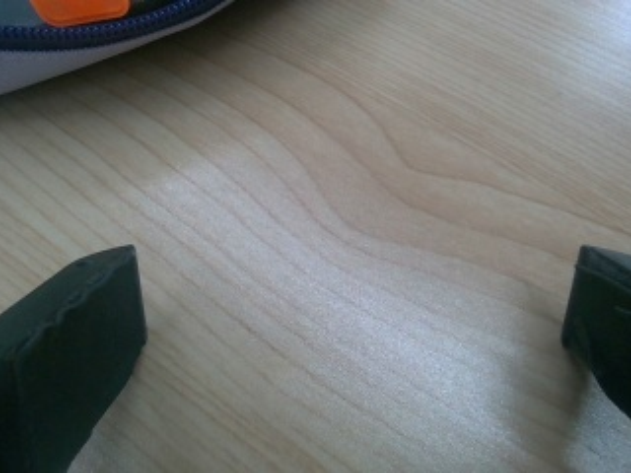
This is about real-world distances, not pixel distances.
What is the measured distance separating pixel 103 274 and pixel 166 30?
0.083 metres

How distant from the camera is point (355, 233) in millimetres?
108

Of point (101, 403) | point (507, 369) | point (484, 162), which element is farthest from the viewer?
point (484, 162)

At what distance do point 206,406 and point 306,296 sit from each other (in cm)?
3.2

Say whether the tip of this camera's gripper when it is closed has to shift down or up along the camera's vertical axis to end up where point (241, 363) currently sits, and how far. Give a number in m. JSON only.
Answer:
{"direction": "down", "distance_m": 0.022}

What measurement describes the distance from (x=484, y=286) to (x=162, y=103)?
103mm

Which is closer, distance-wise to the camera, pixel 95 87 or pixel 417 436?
pixel 417 436

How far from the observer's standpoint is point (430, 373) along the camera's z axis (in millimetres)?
93

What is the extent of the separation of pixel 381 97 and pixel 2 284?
11.2 centimetres

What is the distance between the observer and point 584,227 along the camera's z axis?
0.109 m

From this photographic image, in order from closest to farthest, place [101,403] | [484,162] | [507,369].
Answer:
[101,403] < [507,369] < [484,162]

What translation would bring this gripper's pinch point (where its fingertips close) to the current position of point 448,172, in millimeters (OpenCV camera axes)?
(27, -24, 4)

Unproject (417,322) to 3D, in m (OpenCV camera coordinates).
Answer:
(0.023, 0.020, 0.098)

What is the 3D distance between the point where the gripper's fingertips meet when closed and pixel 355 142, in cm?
3.4

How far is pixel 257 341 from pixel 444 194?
2.40 inches

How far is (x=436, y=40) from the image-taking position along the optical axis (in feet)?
0.457

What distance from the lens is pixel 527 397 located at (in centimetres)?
9.1

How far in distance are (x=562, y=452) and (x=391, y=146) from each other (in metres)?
0.082

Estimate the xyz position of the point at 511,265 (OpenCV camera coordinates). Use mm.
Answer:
(48, 7, 104)

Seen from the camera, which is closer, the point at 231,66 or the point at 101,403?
the point at 101,403

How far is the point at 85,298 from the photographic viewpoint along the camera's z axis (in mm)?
62

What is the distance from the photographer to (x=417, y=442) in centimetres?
8.7

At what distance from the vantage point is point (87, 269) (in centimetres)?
6.9

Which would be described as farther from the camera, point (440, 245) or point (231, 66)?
point (231, 66)

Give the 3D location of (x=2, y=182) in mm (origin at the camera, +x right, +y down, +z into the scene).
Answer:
(-85, -15, 115)

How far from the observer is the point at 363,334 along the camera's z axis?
9.7cm

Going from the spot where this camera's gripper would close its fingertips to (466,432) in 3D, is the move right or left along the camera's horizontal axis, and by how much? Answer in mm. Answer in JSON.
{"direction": "right", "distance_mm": 22}
